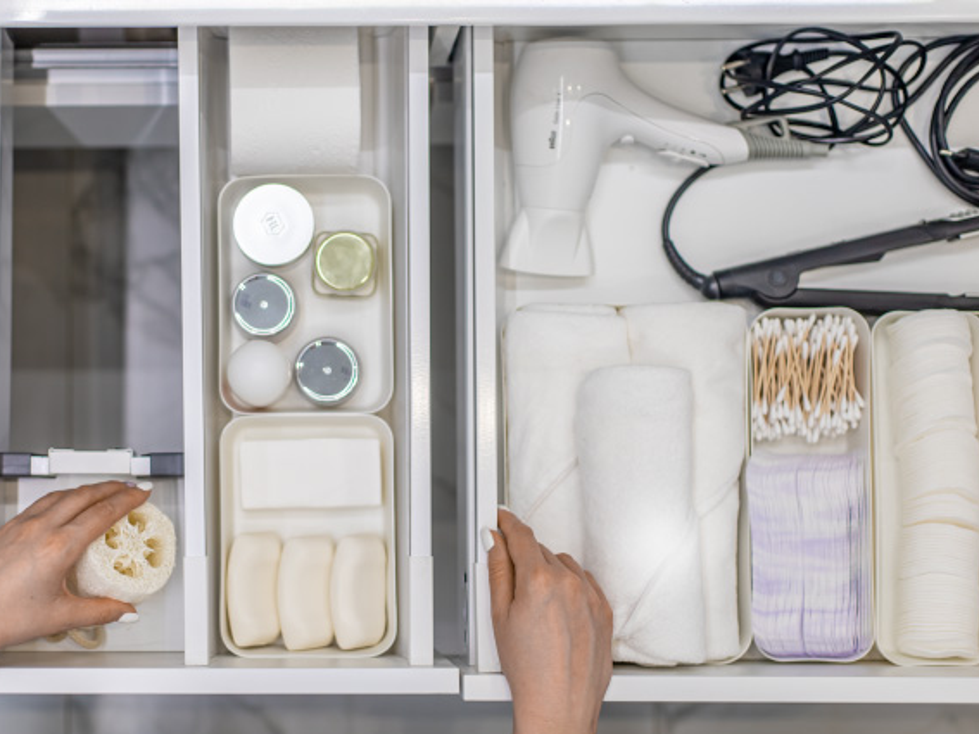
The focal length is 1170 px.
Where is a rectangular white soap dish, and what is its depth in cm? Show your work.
Pixel: (306, 517)
Edge pixels: (294, 415), (323, 657)
Apparent size = sqrt((323 - 294)**2 + (657 - 415)**2) = 244 px
Physical size ~ 16.5 cm
Depth = focal length * physical size / apparent size = 1170 * 16.5 / 244 = 79.1 cm
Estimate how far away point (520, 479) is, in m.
0.76
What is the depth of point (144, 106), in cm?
84.6
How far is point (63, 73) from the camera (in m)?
0.83
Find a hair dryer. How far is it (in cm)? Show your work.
Pixel: (581, 140)
Edge pixels: (515, 175), (815, 144)
Apparent size = sqrt((815 - 515)**2 + (175 - 144)**2) = 302 px
Physical size ~ 20.1 cm
Depth = focal length * physical size / apparent size = 1170 * 20.1 / 302 = 77.9 cm
